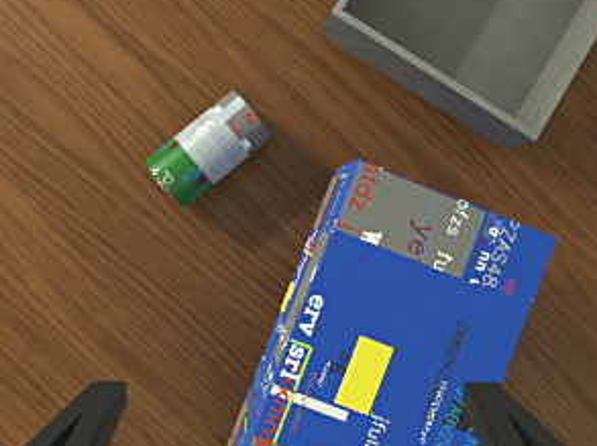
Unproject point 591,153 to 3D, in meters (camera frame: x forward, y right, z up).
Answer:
(0.420, 0.173, 0.041)

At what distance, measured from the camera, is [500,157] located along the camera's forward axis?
415 mm

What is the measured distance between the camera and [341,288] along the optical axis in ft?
1.065

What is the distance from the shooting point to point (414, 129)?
410 mm

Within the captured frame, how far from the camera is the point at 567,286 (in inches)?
16.52

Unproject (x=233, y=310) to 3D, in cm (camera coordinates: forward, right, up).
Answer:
(40.3, -3.7, -5.0)

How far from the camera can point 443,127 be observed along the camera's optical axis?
1.351 feet

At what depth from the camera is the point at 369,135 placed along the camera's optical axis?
408 mm

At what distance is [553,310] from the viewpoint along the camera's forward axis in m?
0.419

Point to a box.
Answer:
(377, 375)

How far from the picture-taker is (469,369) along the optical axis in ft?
1.084

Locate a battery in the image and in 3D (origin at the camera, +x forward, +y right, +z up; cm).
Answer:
(208, 149), at (36.8, -4.7, 3.8)
